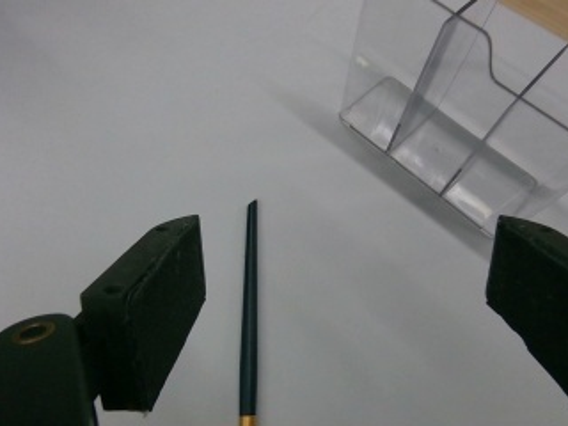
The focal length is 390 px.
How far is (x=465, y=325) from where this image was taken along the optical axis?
7.54 inches

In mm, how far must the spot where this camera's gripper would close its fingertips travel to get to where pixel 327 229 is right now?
103

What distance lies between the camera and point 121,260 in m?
0.076

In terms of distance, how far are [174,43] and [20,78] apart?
0.324 ft

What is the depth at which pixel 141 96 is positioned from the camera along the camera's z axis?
25.3cm

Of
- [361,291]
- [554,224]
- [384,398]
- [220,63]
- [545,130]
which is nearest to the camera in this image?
[545,130]

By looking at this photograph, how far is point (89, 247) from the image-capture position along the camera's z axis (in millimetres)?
206

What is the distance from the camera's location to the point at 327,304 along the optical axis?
195 mm

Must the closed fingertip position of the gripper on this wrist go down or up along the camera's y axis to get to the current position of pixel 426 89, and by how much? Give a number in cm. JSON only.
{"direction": "up", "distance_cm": 6.6}

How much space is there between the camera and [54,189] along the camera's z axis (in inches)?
8.72

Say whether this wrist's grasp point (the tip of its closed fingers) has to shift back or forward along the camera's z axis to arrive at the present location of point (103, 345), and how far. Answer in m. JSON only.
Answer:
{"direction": "back", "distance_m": 0.046}

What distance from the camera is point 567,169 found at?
152mm

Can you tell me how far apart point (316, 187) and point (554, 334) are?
16.3 centimetres

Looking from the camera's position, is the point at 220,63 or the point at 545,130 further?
the point at 220,63

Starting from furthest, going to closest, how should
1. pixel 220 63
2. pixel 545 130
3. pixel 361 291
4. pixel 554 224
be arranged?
pixel 220 63
pixel 554 224
pixel 361 291
pixel 545 130

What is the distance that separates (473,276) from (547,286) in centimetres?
14.1

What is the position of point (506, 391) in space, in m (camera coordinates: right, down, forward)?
(0.108, 0.086, 0.178)

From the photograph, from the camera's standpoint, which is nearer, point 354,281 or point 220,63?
point 354,281

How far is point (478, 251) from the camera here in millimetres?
210

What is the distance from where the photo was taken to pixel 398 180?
0.755 feet

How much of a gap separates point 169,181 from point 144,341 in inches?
6.55

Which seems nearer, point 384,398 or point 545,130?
point 545,130

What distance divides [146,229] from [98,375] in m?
0.151

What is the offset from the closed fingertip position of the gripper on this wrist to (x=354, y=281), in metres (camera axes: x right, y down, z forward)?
(0.020, 0.030, 0.090)

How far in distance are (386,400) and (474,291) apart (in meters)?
0.075

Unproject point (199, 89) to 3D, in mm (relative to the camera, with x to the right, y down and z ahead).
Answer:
(-55, -81, 257)

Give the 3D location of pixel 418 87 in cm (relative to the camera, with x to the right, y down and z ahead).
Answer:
(6.6, -6.1, 18.4)
